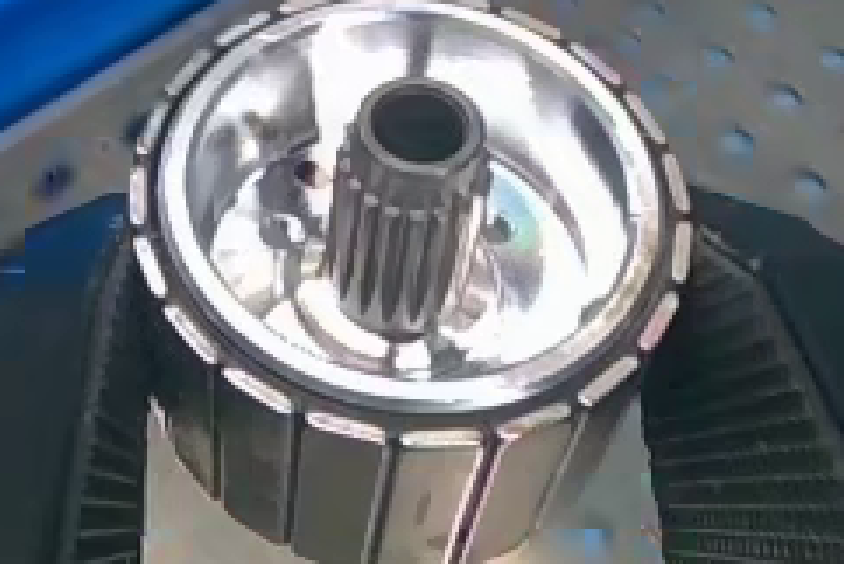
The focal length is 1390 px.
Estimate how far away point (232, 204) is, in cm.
9.1
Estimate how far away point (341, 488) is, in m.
0.082
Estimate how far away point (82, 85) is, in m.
0.203
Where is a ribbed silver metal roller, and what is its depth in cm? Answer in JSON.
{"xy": [414, 218], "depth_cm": 8.2}
